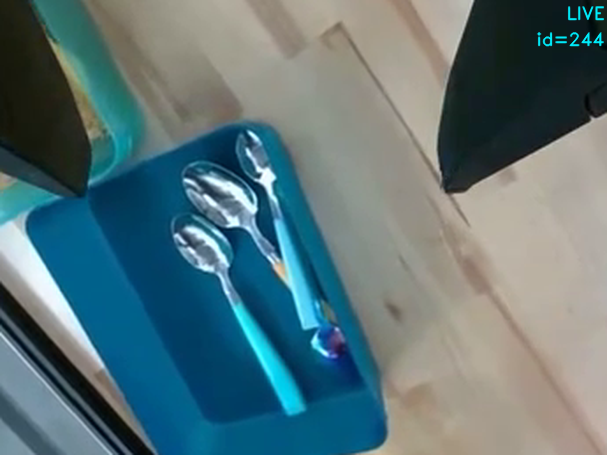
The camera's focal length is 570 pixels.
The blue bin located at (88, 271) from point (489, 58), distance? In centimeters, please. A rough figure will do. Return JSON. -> {"result_cm": 40}
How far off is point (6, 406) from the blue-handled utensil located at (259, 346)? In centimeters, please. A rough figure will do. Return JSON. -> {"result_cm": 159}
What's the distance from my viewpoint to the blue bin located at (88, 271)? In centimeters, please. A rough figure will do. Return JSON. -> {"result_cm": 44}
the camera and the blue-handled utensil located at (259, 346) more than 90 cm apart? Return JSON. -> {"result": false}
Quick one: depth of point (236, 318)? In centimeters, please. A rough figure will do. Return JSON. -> {"result_cm": 47}
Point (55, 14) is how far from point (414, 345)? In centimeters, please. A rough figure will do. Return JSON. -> {"result_cm": 34}
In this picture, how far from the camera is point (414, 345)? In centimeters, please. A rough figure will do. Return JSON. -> {"result_cm": 45}
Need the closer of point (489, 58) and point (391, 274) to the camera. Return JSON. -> {"result": "point (489, 58)"}
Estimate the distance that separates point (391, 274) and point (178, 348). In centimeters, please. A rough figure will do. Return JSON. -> {"result_cm": 19}
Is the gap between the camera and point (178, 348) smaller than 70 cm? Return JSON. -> {"result": true}
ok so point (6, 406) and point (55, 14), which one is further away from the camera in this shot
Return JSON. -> {"result": "point (6, 406)"}
